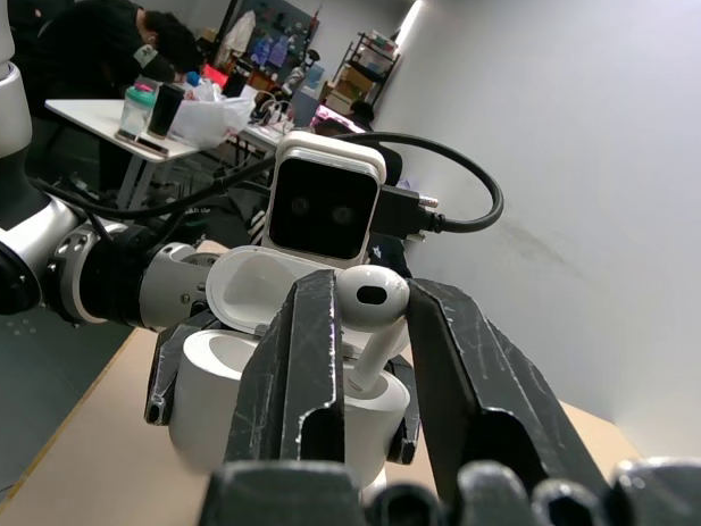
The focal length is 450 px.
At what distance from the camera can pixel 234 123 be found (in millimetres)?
1523

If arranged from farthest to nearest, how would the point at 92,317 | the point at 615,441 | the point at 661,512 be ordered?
the point at 615,441 > the point at 92,317 > the point at 661,512

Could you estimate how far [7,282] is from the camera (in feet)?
0.80

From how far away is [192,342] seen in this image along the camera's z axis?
12.6 centimetres

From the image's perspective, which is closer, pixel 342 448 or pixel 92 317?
pixel 342 448

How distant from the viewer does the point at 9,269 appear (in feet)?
0.79

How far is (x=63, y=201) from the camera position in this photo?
27.7 cm

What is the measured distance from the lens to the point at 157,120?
4.348ft

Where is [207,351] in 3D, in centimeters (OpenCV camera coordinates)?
(-3.9, 2.4, 12.3)

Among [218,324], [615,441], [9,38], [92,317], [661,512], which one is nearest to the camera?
[661,512]

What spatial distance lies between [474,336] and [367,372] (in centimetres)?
5.8

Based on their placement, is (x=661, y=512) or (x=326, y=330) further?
(x=326, y=330)

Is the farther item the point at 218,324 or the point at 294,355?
the point at 218,324

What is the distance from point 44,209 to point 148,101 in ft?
3.88

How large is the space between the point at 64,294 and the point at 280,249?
0.530 ft

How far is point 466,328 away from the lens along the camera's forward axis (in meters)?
0.07

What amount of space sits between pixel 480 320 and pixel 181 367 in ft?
0.27

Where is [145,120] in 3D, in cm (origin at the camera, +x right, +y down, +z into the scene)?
(-60.5, -42.1, 131.0)

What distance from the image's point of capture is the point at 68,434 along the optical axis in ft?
0.92

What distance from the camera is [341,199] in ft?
0.57

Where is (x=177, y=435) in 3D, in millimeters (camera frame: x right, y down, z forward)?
(-46, 46, 117)

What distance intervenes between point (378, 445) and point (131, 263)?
0.20 m

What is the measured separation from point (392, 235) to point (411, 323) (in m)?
0.10
